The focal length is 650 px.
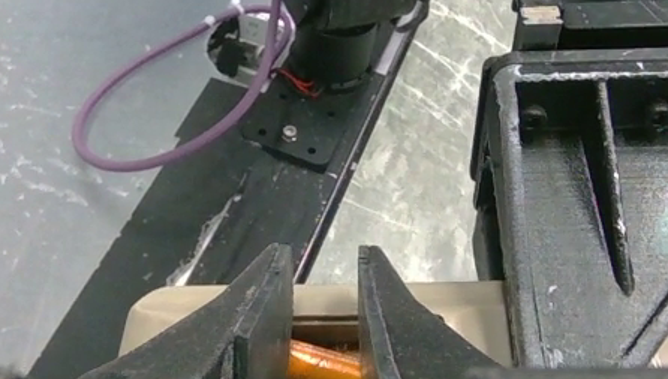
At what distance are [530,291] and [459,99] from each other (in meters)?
0.428

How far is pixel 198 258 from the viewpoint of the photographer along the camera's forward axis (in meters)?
0.432

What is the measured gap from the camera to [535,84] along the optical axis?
0.149 meters

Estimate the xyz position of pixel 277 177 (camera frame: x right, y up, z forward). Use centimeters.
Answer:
(-4.1, 0.9, 47.5)

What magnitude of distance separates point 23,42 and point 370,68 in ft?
0.923

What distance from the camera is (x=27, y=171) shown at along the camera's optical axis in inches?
17.92

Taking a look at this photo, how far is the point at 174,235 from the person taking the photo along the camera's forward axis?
43.8 cm

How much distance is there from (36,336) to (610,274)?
0.355m

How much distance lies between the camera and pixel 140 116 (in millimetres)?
493

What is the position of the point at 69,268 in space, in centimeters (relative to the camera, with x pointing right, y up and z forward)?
(-16.9, -5.1, 41.8)

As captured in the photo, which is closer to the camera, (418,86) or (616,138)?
(616,138)

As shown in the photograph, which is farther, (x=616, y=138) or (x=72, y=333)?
(x=72, y=333)

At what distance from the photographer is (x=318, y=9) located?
43.1cm

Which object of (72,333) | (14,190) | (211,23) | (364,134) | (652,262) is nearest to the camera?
(652,262)

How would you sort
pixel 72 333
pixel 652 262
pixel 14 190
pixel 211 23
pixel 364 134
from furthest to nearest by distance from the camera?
pixel 211 23 > pixel 364 134 > pixel 14 190 > pixel 72 333 > pixel 652 262

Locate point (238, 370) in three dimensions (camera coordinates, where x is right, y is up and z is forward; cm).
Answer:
(-1.3, -2.5, 9.0)

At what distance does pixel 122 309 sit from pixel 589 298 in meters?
0.332

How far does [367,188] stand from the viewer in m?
0.485

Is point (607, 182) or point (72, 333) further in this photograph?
point (72, 333)

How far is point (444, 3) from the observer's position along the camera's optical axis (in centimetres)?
61.5

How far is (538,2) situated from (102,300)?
33.8 centimetres

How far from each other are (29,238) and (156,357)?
0.384 metres

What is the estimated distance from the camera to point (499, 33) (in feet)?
1.966
